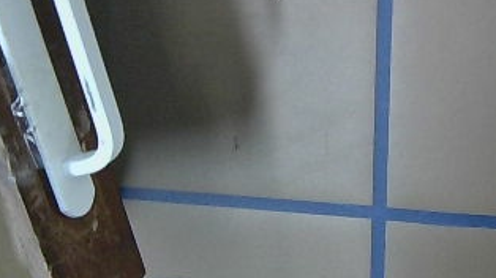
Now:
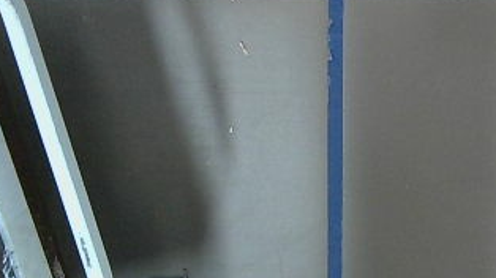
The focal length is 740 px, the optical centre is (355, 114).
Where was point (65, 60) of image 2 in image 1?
out of view
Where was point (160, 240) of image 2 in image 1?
[210, 106]
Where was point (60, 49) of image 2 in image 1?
out of view
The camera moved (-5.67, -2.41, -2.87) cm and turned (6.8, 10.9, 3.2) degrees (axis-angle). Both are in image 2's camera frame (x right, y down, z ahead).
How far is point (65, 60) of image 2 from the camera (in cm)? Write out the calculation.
Match in image 1: out of view, so can't triangulate
Depth by eye ≈ 46.7 cm
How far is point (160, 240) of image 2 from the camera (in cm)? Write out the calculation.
Match in image 1: (210, 106)
Lens distortion: small
Corrected for the turn = (210, 106) rotated by (-6.8, -10.9, -3.2) degrees = (57, 209)
Disparity in x = 57 - 160 = -103 px
Pixels from centre = 57 - 355 = -298 px
Depth = (focal length · move right - pixels from centre · move ahead) / disparity = (740 · (-5.67) - (-298) · (-2.87)) / (-103) = (-4195.8 - 855.26) / (-103) = -5051.06 / (-103) = 49.0 cm
